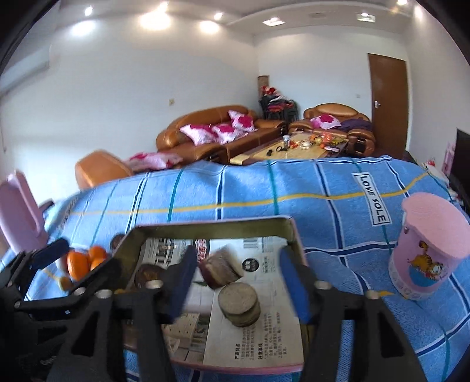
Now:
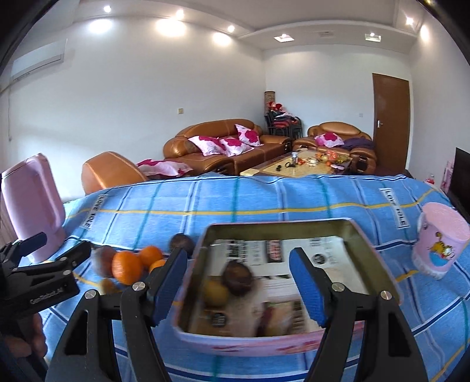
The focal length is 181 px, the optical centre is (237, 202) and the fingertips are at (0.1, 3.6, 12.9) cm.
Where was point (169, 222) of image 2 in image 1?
[117, 222]
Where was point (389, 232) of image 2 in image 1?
[359, 231]
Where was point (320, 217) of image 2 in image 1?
[262, 213]
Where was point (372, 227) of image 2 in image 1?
[333, 224]
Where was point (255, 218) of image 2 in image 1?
[190, 216]
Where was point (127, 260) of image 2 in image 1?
[74, 259]
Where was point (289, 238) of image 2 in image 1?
[219, 238]
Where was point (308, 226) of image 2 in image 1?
[238, 225]
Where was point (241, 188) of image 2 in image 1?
[182, 183]
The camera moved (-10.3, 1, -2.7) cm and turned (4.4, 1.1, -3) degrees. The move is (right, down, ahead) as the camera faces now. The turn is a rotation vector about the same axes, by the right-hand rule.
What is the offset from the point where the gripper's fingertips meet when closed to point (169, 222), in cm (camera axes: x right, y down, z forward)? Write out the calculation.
Same point in image 1: (117, 222)
Lens distortion: too large to triangulate
Estimated depth ≈ 28.5 cm
Right of the camera ≈ -11.3 cm
Down from the camera ≈ 3.4 cm
From the fingertips = (right, down, depth) − fingertips = (-11.3, 3.4, 28.5) − (0.1, 3.6, 12.9) = (-11.4, -0.2, 15.6) cm
Between the fingers? no
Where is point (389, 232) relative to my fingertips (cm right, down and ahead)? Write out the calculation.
Same point in image 1: (359, 231)
Lens distortion: too large to triangulate
Estimated depth ≈ 21.5 cm
Right of the camera ≈ 25.2 cm
Down from the camera ≈ 4.9 cm
From the fingertips = (right, down, depth) − fingertips = (25.2, 4.9, 21.5) − (0.1, 3.6, 12.9) = (25.1, 1.3, 8.6) cm
Between the fingers? no
